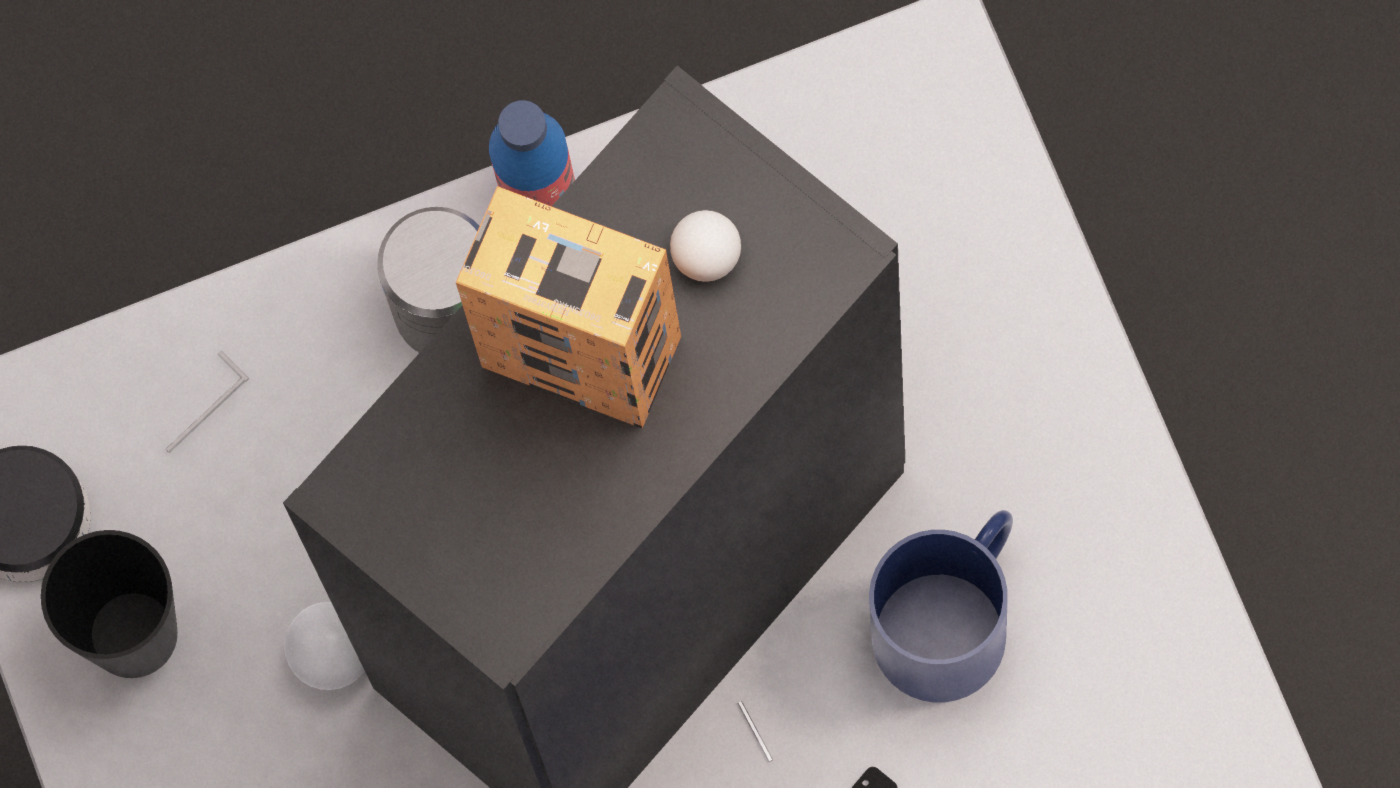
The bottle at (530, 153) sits 3.40 meters from the camera.
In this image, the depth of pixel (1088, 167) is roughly 4.39 meters.
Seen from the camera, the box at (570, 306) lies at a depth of 2.84 meters.
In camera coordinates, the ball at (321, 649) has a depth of 3.41 meters.
